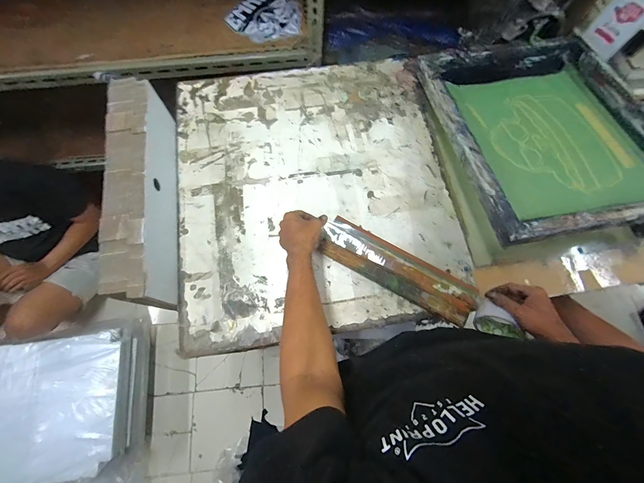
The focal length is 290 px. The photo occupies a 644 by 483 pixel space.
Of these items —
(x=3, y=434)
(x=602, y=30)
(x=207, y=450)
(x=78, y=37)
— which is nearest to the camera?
(x=602, y=30)

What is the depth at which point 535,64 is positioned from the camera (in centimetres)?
79.4

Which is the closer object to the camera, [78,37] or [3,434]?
[78,37]

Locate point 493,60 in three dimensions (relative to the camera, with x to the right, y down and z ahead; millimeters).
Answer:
(477, -503, 801)

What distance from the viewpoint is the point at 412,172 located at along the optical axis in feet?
2.34

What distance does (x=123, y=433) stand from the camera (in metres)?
1.05

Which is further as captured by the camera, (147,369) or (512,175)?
(147,369)

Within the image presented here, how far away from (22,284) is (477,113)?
1.63 m

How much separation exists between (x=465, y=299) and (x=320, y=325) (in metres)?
0.35

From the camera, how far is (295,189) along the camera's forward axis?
695 millimetres

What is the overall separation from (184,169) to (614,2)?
42.86 inches

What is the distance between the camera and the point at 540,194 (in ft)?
2.05

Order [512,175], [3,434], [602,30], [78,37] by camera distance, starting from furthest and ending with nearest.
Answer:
[3,434] > [78,37] > [602,30] > [512,175]

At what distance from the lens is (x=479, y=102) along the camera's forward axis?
725mm

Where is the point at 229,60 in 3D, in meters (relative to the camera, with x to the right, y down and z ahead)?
(-0.246, -0.478, 0.763)

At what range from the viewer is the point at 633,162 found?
640 mm

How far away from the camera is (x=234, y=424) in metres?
1.22

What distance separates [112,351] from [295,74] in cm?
113.8

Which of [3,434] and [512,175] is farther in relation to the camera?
[3,434]

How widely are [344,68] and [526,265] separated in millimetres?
686

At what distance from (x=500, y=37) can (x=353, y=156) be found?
0.74 metres

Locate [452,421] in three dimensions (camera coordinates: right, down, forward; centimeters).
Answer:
(8.5, 11.8, 18.9)

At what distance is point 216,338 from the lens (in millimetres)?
582
